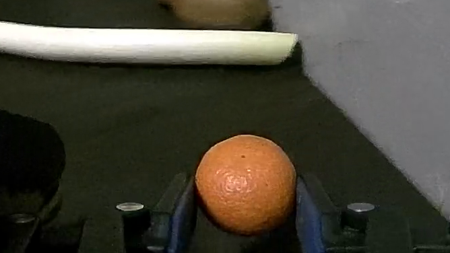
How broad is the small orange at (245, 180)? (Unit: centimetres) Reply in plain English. Just about 2.9 centimeters.
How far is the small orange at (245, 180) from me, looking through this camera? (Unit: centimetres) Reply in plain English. 14.0 centimeters from the camera.
